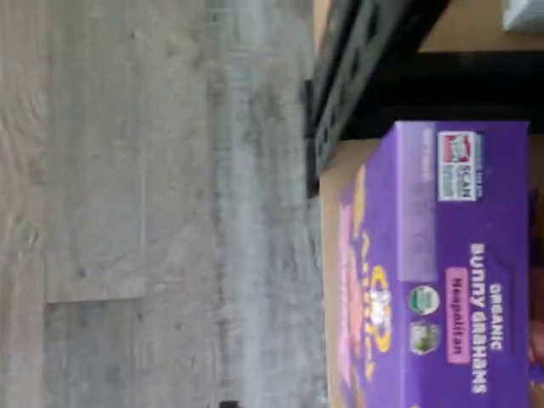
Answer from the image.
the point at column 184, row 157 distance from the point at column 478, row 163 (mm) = 320
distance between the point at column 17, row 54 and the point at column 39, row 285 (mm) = 208
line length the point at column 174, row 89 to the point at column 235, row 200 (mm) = 116
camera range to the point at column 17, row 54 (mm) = 465
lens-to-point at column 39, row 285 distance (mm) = 439
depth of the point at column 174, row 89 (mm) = 466
